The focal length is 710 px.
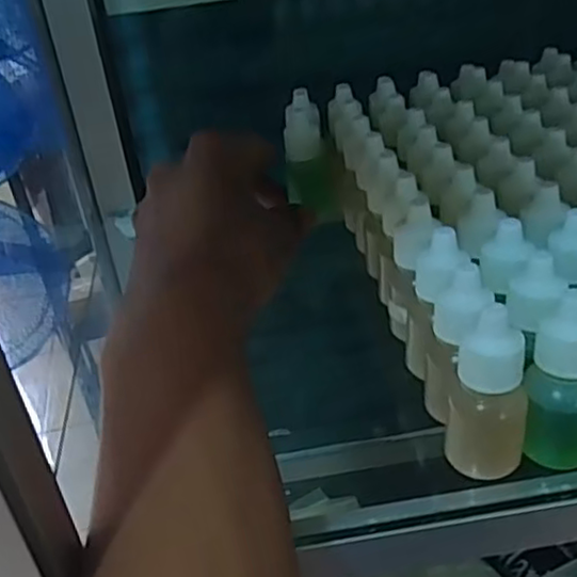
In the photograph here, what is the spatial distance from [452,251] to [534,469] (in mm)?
73

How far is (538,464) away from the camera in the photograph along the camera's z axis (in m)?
0.217

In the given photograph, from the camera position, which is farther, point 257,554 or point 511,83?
point 511,83

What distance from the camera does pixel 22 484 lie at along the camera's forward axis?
0.518 feet

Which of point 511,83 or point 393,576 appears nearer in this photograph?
point 511,83

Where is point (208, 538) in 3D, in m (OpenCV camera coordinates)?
(-0.019, 0.059, 0.167)

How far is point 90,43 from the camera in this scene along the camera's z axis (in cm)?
35.1

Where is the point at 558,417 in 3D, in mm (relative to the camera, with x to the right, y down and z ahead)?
(80, 38, 210)

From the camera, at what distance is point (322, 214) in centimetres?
36.0

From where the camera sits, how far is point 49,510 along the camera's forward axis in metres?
0.175

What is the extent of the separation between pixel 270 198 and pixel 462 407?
0.608ft

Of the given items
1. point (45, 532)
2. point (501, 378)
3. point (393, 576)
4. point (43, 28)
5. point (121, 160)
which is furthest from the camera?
point (393, 576)

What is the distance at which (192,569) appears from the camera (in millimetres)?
159

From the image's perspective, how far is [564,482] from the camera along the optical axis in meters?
0.216

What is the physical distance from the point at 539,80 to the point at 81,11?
0.744ft

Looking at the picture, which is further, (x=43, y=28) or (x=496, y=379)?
(x=43, y=28)

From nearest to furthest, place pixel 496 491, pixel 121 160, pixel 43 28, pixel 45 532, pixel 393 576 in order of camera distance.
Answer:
pixel 45 532
pixel 496 491
pixel 43 28
pixel 121 160
pixel 393 576

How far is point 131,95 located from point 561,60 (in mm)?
264

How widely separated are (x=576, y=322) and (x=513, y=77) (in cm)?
21.8

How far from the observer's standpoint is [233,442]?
19.0 centimetres

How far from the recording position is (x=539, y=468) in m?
0.217

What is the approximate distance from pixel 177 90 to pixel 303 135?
182 millimetres

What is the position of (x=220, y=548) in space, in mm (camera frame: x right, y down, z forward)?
(-16, 61, 166)
